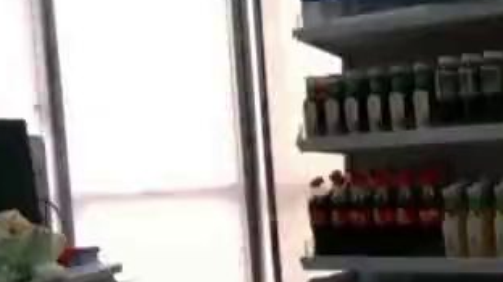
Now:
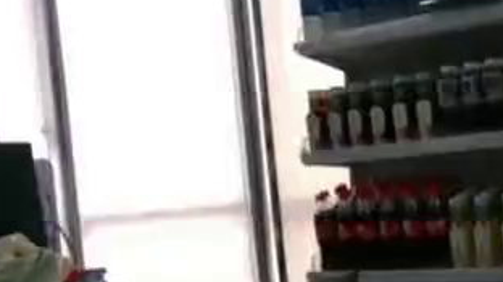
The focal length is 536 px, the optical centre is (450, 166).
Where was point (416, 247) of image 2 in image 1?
[409, 235]
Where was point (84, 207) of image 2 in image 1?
[76, 184]
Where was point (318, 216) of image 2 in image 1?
[312, 202]
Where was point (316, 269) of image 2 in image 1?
[310, 255]
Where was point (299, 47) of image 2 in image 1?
[297, 33]
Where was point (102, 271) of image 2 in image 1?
[96, 250]
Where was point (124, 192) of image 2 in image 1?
[117, 171]
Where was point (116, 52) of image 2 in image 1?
[112, 30]
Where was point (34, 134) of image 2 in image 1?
[27, 110]
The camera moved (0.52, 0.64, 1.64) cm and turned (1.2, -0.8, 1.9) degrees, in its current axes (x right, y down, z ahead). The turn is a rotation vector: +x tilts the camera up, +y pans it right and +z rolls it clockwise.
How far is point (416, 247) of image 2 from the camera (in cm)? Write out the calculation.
In image 1: (409, 235)
Lens distortion: small
Without the rotation = (409, 235) rotated by (-1.2, 0.8, -1.9) degrees = (419, 248)
Disparity in x = 419 − 416 = 3 px, too small to triangulate
Depth by eye ≈ 153.0 cm
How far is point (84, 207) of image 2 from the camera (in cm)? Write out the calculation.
In image 1: (76, 184)
Lens distortion: too large to triangulate
Depth by eye ≈ 283.1 cm
